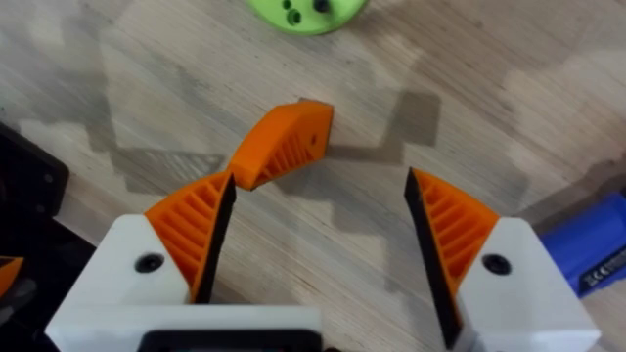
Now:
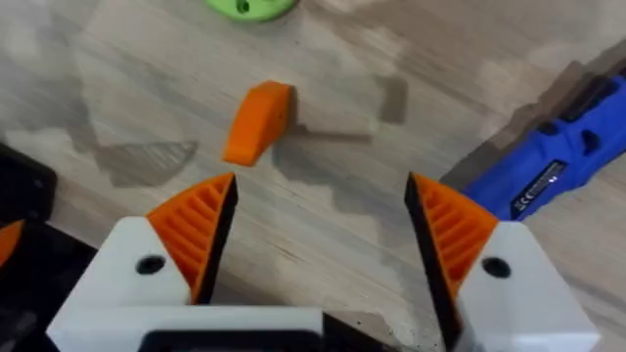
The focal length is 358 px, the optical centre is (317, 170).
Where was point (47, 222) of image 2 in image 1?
[54, 218]
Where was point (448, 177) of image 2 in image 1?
hidden
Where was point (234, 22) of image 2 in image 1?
[281, 33]
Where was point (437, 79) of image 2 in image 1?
[504, 120]
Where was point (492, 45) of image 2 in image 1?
[576, 89]
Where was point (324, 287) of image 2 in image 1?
[342, 325]
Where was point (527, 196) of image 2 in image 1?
[602, 270]
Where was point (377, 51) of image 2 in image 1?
[439, 80]
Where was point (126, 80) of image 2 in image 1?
[154, 81]
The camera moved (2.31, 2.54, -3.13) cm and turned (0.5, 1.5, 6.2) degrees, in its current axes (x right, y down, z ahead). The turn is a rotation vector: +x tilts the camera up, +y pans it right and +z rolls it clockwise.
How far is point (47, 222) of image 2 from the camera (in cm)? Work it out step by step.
In image 1: (54, 218)
Lens distortion: small
With the camera's turn undone = (54, 218) rotated by (-0.5, -1.5, -6.2) degrees = (46, 251)
Parallax in y = 251 - 222 = 29 px
Pixels from centre = 251 - 170 = 81 px
Depth = (focal length * move down - pixels from centre * move ahead) / parallax = (358 * 2.54 - 81 * (-3.13)) / 29 = (909.32 - (-253.53)) / 29 = 1162.85 / 29 = 40.1 cm
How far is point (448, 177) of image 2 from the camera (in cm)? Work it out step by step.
In image 1: hidden, so can't triangulate
Depth ≈ 30.4 cm
